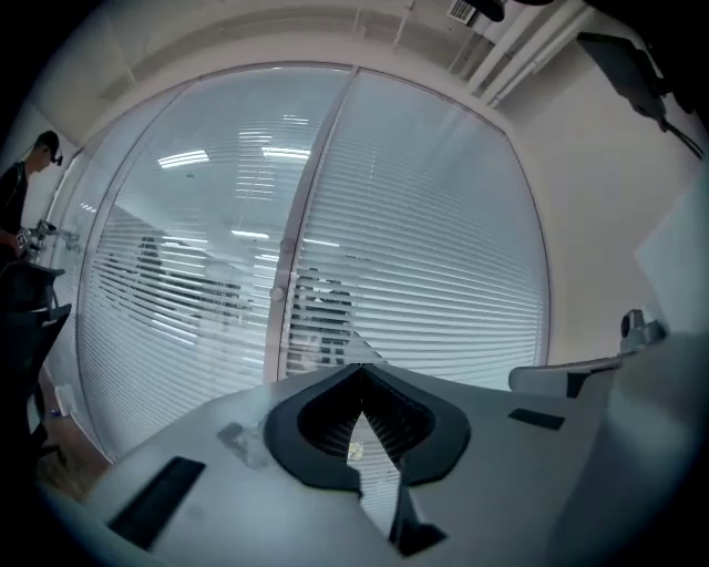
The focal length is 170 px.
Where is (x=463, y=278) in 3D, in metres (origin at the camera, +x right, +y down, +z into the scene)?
(0.316, -0.013, 0.444)

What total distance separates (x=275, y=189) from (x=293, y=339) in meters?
0.38

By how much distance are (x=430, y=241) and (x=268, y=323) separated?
0.46 meters

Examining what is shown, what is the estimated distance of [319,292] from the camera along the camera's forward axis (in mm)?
366

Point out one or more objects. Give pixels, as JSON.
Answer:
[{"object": "person", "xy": [19, 188]}]

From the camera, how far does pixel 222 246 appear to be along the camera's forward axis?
1.113 ft

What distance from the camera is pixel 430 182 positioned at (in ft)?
1.56

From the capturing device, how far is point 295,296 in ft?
1.16

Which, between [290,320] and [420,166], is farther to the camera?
[420,166]

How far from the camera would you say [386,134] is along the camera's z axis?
0.48 metres

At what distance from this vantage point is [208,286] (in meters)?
0.32

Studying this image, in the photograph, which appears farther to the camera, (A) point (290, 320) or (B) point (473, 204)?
(B) point (473, 204)

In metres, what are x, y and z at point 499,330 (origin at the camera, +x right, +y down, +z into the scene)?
(0.470, 0.158, 0.442)

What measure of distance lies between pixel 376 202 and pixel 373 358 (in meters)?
0.40

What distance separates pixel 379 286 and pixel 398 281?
0.05 m

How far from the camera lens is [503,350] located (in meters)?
0.44

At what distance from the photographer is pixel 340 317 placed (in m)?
0.37
